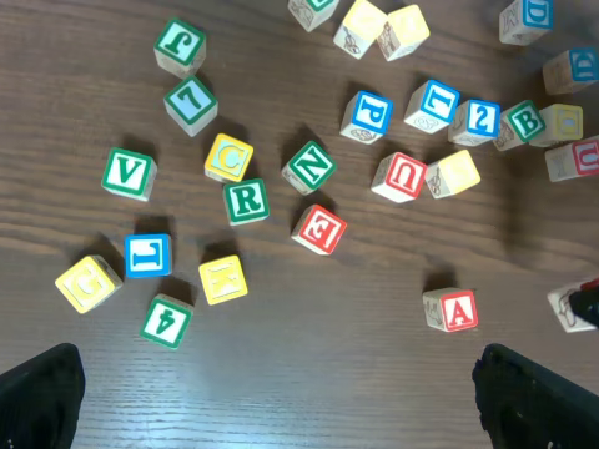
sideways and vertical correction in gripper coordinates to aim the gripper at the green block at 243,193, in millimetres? left by 24 / down by 42
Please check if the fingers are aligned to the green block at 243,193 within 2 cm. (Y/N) N
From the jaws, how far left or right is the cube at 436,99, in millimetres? right by 134
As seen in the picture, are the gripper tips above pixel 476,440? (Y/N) Y
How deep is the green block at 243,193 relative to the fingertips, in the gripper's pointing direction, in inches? 8.5
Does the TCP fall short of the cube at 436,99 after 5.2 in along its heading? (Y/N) Y
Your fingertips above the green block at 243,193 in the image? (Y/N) N
